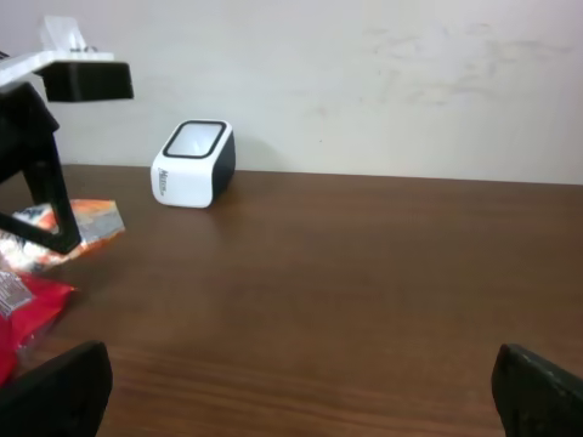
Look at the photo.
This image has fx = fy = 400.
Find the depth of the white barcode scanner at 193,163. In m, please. ~0.523 meters
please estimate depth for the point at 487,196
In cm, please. ~54.5 centimeters
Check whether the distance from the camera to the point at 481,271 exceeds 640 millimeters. no
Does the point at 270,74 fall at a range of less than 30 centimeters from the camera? no
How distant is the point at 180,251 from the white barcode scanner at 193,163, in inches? ~5.2 inches
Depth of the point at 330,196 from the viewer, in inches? ~22.1 inches
